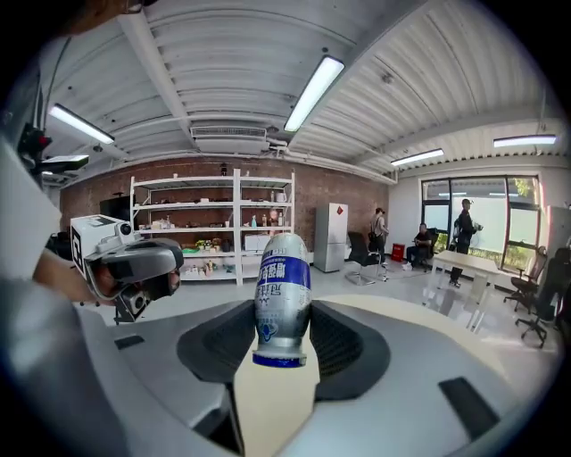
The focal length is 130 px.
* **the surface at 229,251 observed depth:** 85.1 in
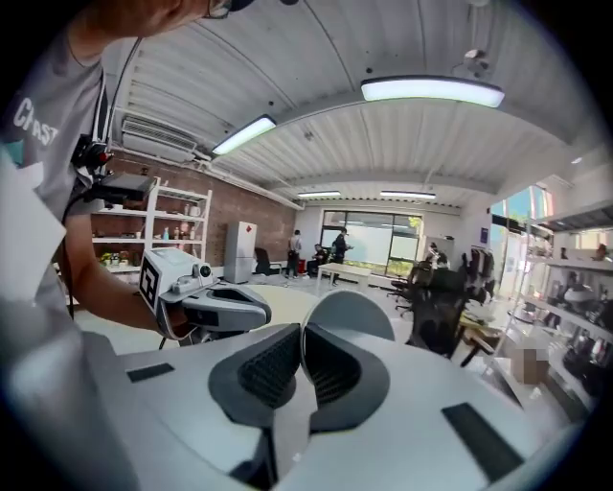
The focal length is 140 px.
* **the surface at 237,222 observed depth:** 122.0 in
